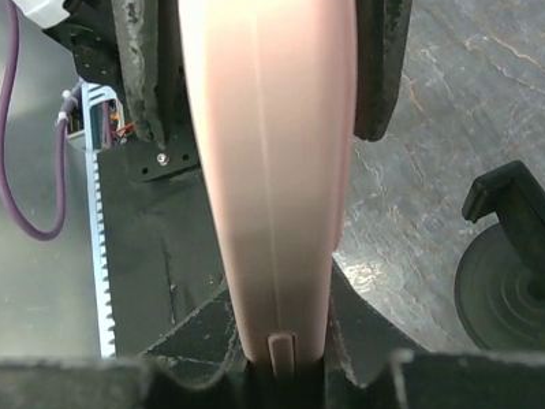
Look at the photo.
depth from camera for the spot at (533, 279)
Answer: It's about 36.2 centimetres away.
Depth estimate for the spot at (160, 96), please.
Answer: The depth is 7.9 centimetres.
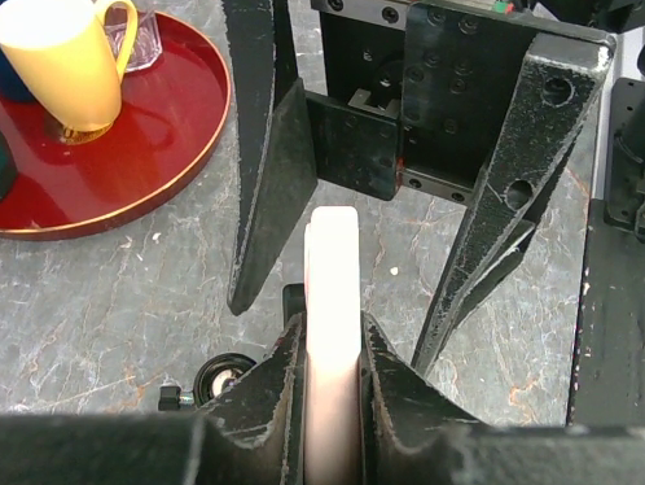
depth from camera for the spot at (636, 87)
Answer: It's about 51.8 centimetres away.
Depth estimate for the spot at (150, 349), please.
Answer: The depth is 38.1 centimetres.
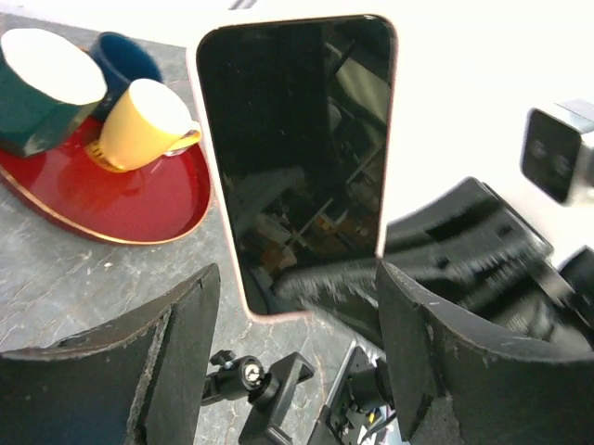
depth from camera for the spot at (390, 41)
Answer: It's about 12.1 centimetres away.
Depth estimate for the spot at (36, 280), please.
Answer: The depth is 34.5 centimetres.
